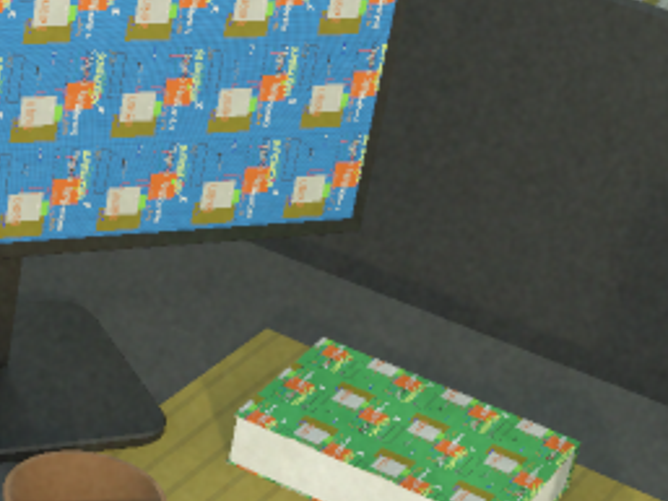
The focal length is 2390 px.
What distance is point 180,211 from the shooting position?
152.3 centimetres

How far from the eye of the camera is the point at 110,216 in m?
1.50

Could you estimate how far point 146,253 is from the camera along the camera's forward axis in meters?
1.73

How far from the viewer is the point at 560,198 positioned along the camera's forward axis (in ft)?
5.98

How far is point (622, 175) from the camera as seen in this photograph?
1.79 m

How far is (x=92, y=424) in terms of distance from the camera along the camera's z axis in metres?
1.49

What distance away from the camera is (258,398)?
59.38 inches

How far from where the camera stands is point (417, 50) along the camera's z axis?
1830 millimetres
